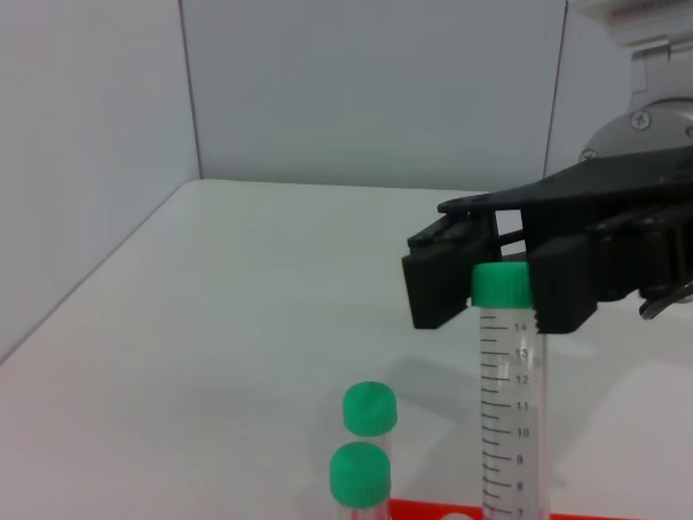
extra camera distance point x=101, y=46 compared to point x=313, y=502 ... 196 mm
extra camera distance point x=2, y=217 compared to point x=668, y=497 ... 92 mm
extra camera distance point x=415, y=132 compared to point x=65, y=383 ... 286 mm
